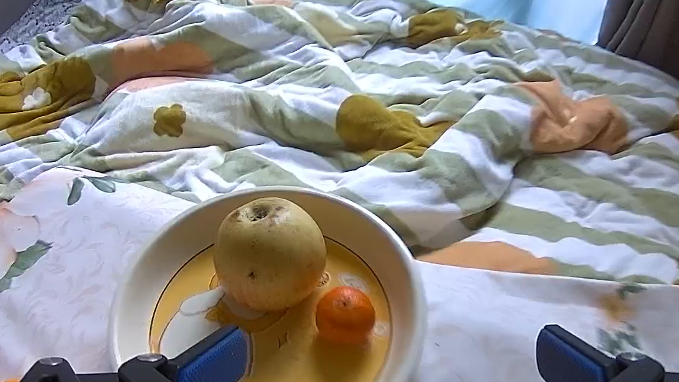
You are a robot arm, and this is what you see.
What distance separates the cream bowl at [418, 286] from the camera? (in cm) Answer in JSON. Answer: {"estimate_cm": 26.0}
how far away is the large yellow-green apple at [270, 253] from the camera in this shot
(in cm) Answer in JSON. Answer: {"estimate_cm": 24.4}
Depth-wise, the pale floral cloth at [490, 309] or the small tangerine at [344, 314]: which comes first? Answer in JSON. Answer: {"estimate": "small tangerine"}
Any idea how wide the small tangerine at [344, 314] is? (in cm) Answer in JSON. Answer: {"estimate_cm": 3.5}
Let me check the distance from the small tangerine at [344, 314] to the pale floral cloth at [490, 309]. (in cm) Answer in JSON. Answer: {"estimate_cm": 10.2}
